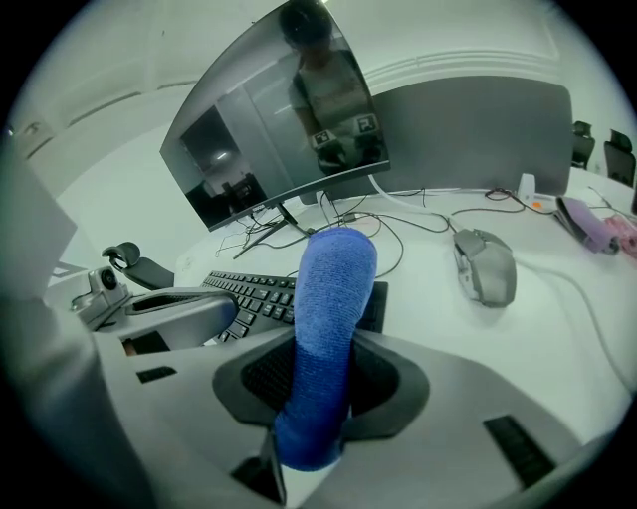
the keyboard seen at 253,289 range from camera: 9 inches
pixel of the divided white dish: no divided white dish visible
